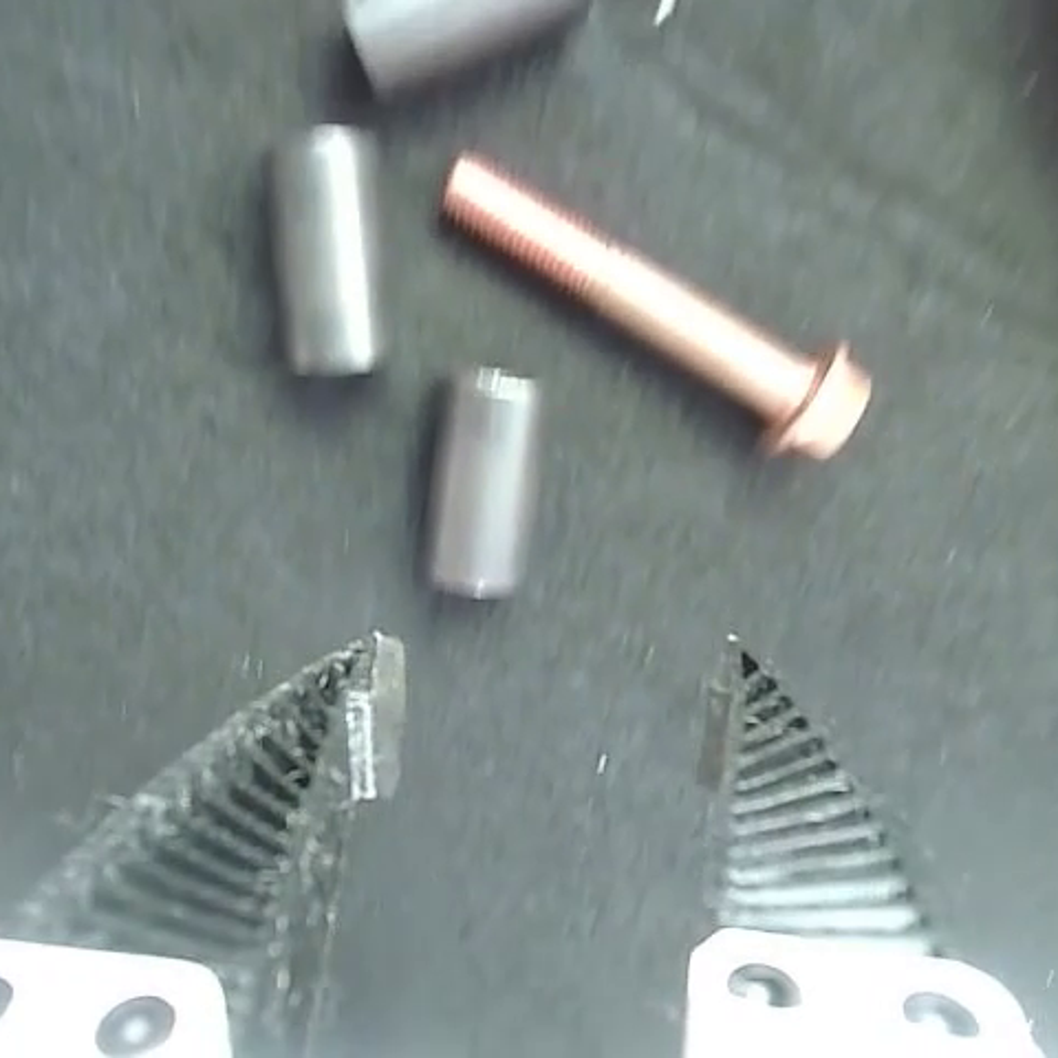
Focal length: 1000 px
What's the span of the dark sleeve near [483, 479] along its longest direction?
Around 42 mm, longest side.
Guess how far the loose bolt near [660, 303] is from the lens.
Approximately 165 mm.
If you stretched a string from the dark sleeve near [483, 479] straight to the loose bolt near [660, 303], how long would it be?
Around 42 mm.
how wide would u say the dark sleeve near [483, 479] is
Something like 19 mm.
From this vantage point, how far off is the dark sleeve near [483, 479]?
Approximately 178 mm.
